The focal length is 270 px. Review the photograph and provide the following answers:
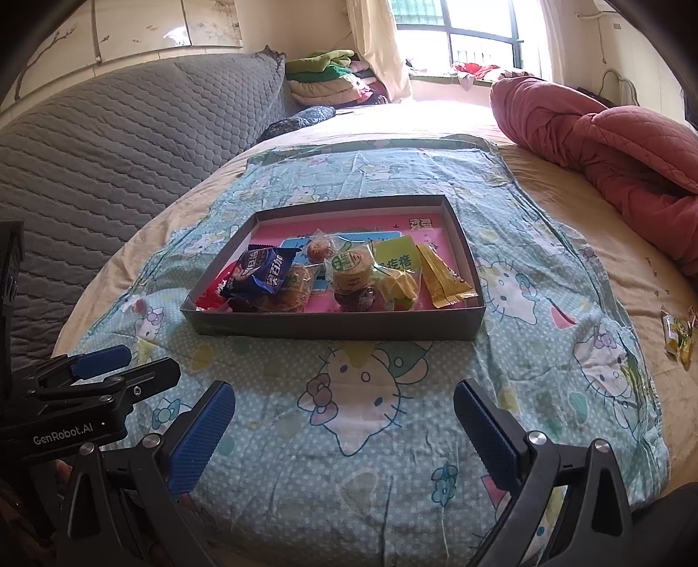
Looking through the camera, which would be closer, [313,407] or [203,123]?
[313,407]

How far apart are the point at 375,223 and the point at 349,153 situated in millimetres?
373

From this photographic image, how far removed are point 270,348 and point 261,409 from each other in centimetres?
6.1

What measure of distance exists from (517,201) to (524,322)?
0.29 metres

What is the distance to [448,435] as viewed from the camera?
0.16 meters

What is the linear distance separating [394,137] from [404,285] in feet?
2.24

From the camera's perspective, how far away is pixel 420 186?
43.4 centimetres

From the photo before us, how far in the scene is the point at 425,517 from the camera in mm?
121

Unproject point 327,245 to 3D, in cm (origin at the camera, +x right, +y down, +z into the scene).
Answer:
(-2.0, -6.4, 28.3)

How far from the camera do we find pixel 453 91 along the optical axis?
1.86 meters

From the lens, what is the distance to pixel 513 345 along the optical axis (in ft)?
0.63

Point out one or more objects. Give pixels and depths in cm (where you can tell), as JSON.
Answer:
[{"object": "grey quilted headboard", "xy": [109, 144]}, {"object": "beige sheet", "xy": [611, 261]}, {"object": "green-labelled wrapper", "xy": [351, 271], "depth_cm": 21.6}]

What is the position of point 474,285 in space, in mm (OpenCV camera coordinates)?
(115, -18, 221)

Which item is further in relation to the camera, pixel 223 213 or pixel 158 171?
pixel 158 171

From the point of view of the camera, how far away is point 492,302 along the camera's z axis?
0.753 ft

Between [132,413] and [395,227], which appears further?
[395,227]

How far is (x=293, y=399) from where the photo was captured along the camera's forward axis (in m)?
0.20

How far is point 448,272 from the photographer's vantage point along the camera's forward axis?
0.719 ft
